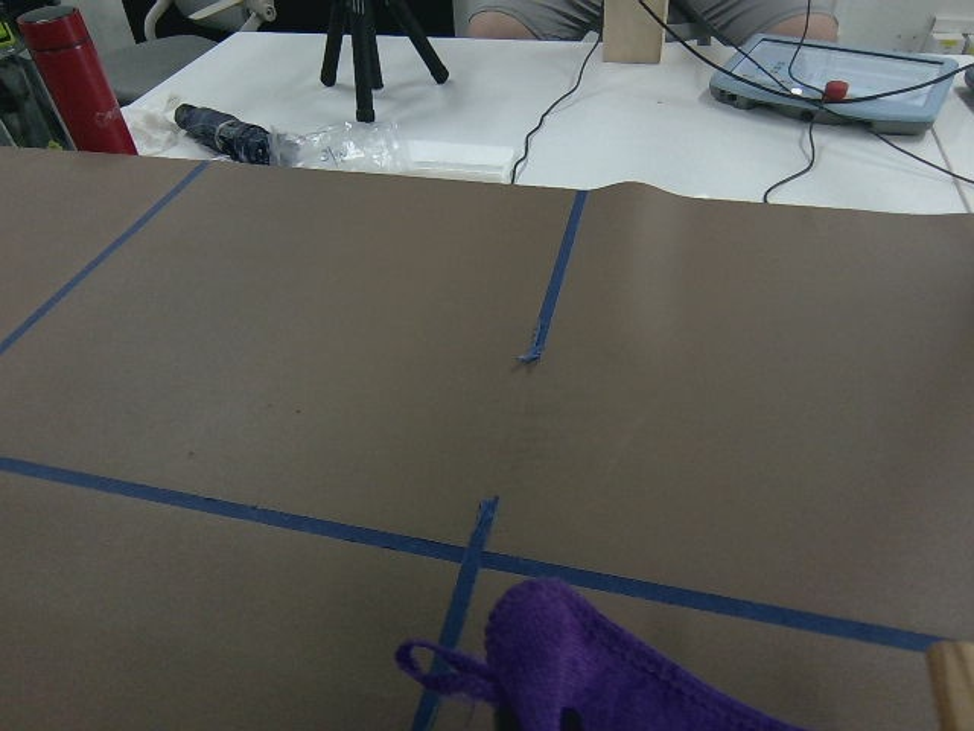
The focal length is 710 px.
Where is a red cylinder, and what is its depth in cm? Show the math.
Position in the image: (55, 31)
Edges: (52, 95), (104, 73)
Size in pixels = √((104 - 52)² + (95 - 73)²) = 56 px
Actual size ≈ 6.1 cm
Depth = focal length · actual size / size in pixels = 710 · 6.1 / 56 = 77.3 cm
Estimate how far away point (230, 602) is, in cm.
37.5
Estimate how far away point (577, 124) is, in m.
1.002
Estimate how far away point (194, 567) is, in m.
0.392
